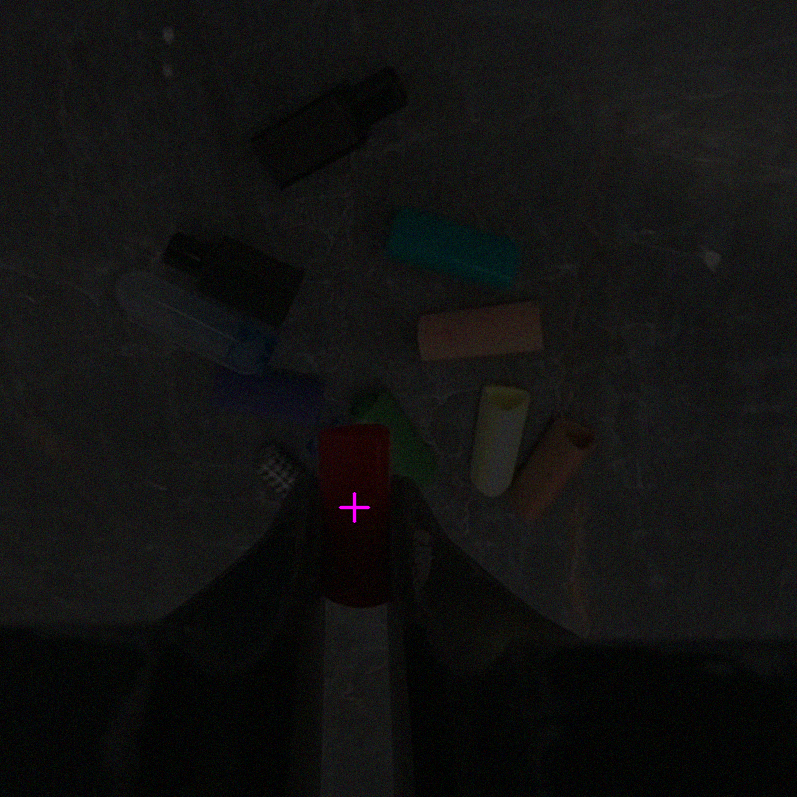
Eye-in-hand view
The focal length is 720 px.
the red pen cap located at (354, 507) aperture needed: 1 cm
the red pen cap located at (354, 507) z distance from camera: 12 cm
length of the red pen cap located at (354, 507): 3 cm
